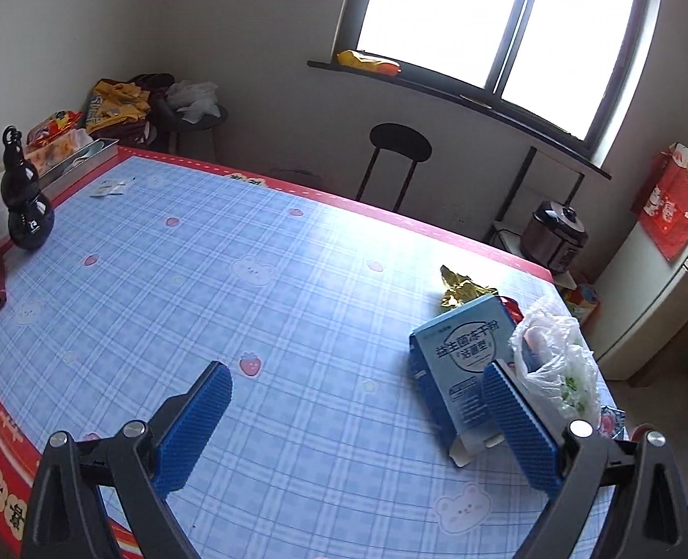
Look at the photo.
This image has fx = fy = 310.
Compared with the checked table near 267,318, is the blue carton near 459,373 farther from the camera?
no
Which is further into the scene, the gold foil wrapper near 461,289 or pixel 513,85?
pixel 513,85
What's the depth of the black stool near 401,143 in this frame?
107.8 cm
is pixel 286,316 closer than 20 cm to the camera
no
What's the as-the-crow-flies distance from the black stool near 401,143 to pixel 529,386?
102.4 cm
